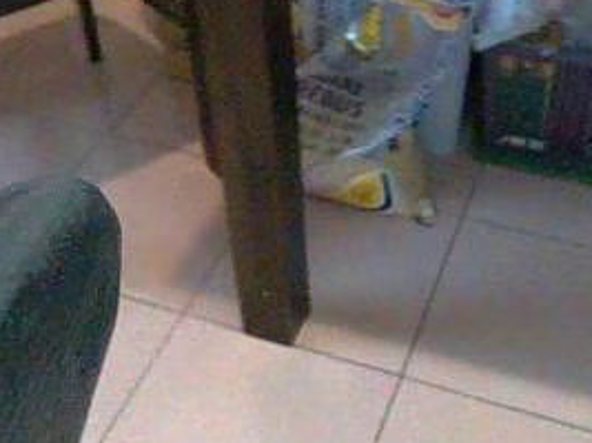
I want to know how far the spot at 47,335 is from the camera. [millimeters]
It's 81 mm away.
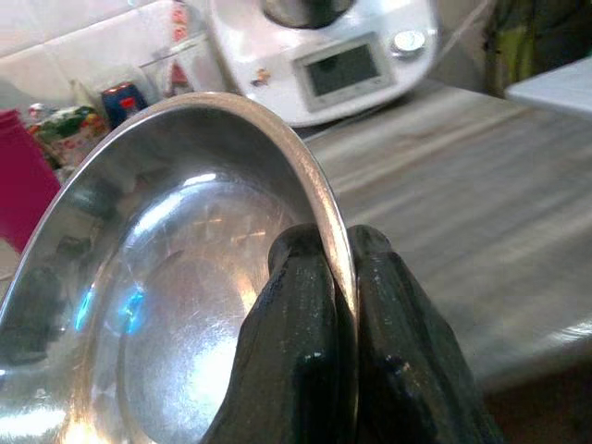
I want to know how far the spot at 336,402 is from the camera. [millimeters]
It's 63 mm away.
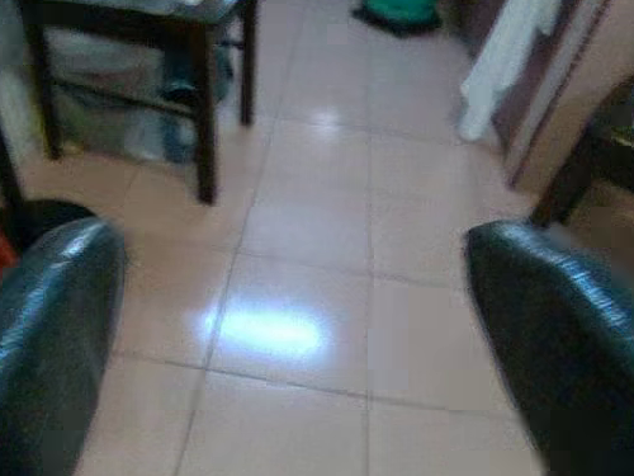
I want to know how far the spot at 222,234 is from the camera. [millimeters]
It's 1057 mm away.
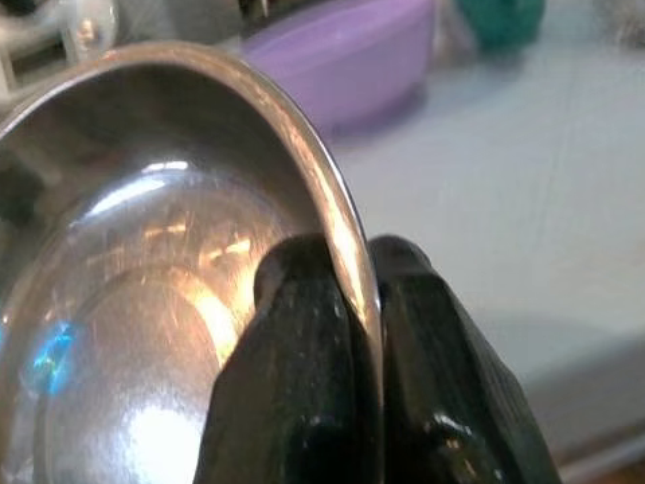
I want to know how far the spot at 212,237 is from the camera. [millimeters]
It's 137 mm away.
